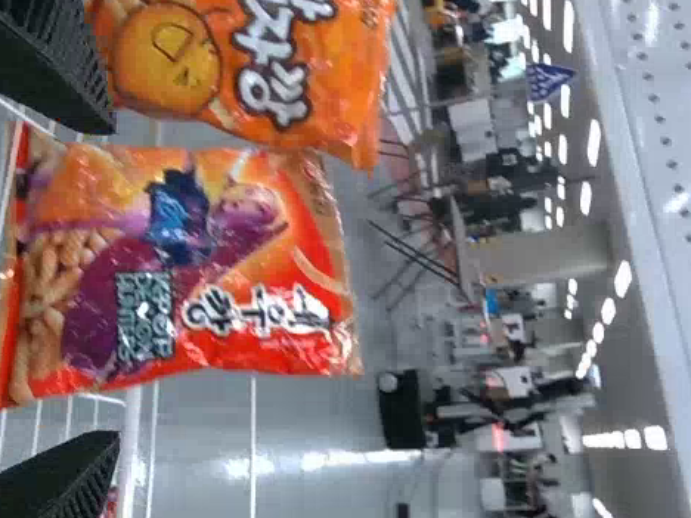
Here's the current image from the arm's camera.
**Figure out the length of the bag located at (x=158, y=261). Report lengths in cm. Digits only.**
21

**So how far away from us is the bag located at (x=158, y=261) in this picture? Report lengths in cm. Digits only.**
34

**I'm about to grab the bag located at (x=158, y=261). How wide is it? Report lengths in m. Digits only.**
0.14

